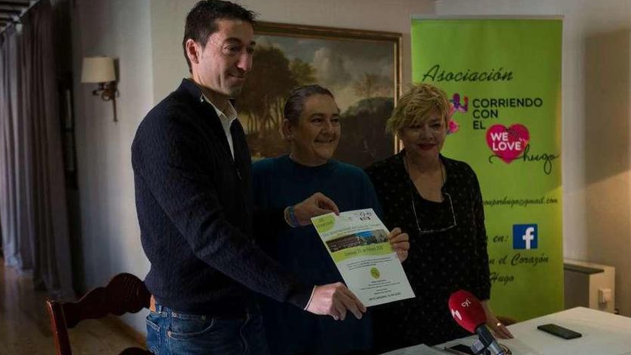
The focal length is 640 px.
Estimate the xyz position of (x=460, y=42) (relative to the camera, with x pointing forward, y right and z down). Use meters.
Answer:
(3.35, 0.76, -0.71)

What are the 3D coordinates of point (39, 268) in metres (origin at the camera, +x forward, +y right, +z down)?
(6.17, -2.65, 0.87)

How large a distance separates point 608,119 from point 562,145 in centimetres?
33

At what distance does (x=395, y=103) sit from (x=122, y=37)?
1.97 meters

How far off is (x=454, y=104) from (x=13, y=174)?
5.49 metres

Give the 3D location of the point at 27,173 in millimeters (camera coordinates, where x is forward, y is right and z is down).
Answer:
(6237, -2791, -40)

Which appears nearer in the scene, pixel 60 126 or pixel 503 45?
pixel 503 45

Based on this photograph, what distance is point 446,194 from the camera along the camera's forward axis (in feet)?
7.10

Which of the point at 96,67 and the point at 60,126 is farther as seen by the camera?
the point at 60,126

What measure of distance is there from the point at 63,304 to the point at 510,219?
2391 mm

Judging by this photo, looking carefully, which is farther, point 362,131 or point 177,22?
point 362,131

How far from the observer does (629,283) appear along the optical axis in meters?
3.47

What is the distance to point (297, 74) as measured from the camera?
4.28m

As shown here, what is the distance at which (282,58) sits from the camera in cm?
419

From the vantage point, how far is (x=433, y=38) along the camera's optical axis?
11.0ft

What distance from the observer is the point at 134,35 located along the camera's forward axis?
4.00 meters

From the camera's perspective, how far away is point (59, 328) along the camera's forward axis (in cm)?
156

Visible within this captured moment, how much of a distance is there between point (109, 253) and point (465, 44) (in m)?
3.11

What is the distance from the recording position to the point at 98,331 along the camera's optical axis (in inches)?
186

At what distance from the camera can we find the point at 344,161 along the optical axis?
453 centimetres

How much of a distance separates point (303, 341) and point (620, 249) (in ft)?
7.76

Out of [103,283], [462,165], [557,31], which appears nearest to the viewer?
[462,165]

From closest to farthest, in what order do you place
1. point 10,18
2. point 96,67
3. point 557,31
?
point 557,31, point 96,67, point 10,18
